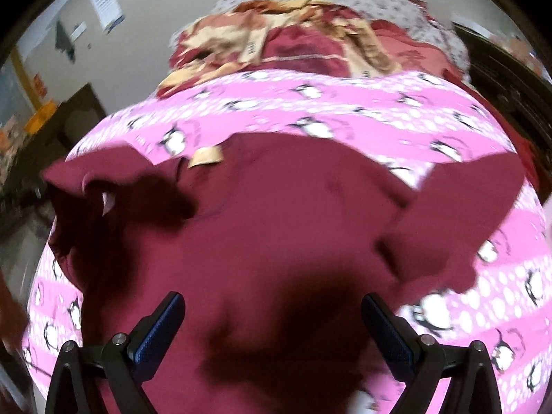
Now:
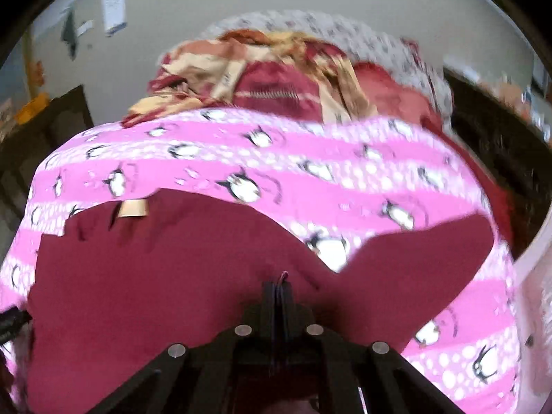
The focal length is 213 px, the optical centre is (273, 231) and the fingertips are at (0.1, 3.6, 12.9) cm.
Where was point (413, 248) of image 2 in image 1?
[469, 175]
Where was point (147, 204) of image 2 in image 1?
[221, 150]
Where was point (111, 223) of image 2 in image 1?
[176, 177]
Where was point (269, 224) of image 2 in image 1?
[353, 153]
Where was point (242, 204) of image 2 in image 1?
[323, 138]
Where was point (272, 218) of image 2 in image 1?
[354, 149]
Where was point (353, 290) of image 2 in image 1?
[429, 210]
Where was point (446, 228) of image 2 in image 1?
[491, 160]
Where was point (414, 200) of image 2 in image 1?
[457, 138]
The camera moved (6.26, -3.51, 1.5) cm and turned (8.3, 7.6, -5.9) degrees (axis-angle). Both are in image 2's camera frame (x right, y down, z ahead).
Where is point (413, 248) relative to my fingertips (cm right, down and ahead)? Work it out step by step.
Same point in image 1: (469, 175)
Lens distortion: too large to triangulate
Depth by eye ~ 19.3 cm
Right of the camera ~ 15.2 cm
Down from the camera ~ 1.9 cm
Offset = (right, down, depth) - fingertips = (15.2, 1.9, 19.3) - (0.1, 3.6, 12.9) = (15.1, -1.7, 6.4) cm
Is that point where the fingertips would close? no
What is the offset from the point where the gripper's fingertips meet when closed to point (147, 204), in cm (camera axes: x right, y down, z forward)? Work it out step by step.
Same point in image 1: (221, 150)
Lens distortion: too large to triangulate
Depth by eye ~ 21.4 cm
Right of the camera ~ -14.5 cm
Down from the camera ~ -3.1 cm
Offset = (right, down, depth) - fingertips = (-14.5, -3.1, 21.4) - (0.1, 3.6, 12.9) = (-14.6, -6.7, 8.5) cm
Is that point where the fingertips would close? no
